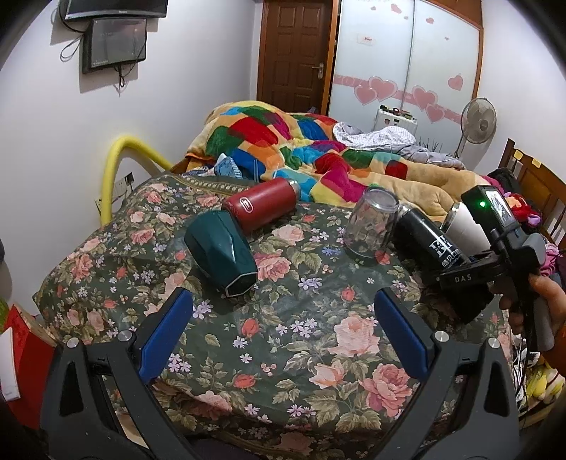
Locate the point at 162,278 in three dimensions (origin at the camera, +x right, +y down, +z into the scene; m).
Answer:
(-0.189, 0.079, 0.297)

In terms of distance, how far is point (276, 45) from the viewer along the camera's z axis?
6.400ft

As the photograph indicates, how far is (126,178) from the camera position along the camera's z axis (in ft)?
3.406

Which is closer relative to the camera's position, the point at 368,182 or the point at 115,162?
the point at 368,182

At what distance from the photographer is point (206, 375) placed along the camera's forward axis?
171 millimetres

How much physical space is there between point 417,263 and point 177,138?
5.536 feet

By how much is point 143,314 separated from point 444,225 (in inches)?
19.74

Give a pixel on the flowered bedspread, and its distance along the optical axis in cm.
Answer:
(283,347), 20.3 cm

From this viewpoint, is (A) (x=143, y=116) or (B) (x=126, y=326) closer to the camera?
(B) (x=126, y=326)

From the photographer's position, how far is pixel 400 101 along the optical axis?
1582 mm

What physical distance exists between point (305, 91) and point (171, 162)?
182.0 cm

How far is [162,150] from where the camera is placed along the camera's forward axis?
1.290 m

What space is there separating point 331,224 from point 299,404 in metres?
0.265

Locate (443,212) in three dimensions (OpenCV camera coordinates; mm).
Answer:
(495, -48, 538)

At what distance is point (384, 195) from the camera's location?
0.905 feet

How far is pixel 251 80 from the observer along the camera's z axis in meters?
2.316

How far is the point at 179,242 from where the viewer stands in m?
0.339
